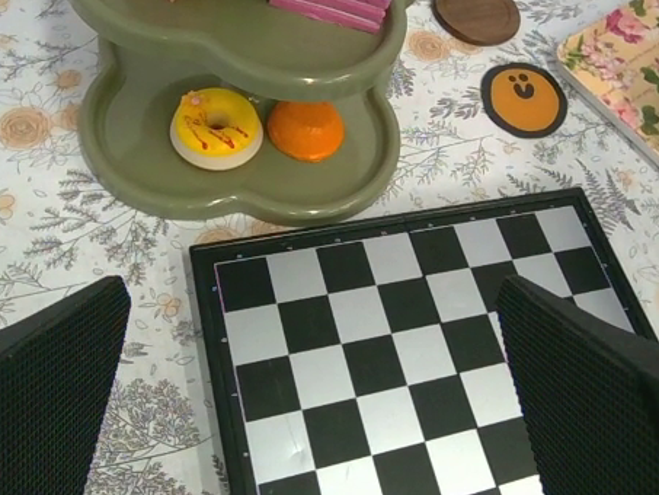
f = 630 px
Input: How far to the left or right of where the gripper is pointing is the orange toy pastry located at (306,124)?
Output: left by 1.2 centimeters
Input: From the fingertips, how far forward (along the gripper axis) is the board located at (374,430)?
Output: 6.0 centimeters
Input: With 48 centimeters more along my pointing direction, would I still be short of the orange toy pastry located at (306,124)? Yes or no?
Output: no
